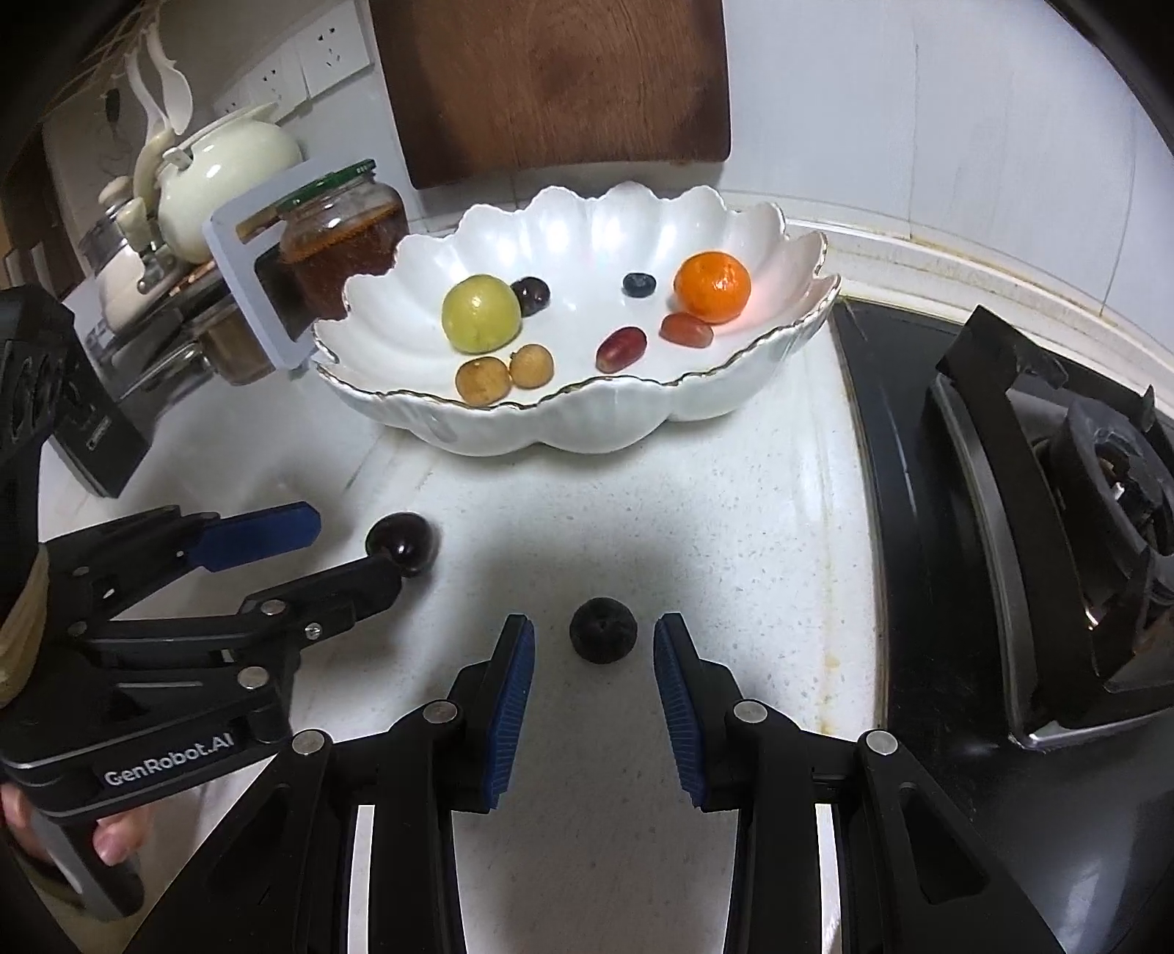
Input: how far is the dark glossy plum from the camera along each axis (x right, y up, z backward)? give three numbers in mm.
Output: (-75, -14, -165)
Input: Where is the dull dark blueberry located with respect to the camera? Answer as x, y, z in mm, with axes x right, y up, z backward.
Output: (3, -40, -142)
